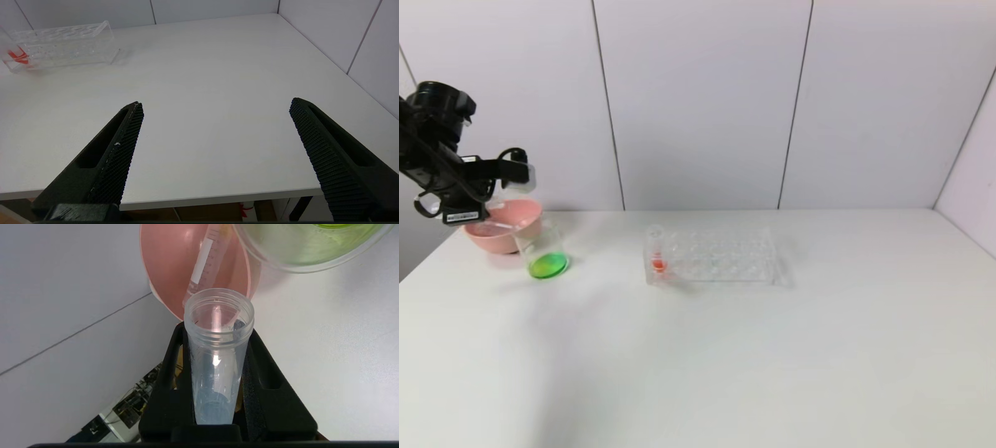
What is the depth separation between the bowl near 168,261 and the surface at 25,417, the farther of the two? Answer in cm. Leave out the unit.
8.6
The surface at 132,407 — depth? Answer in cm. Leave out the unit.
215.1
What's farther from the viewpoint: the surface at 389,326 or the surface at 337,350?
surface at 337,350
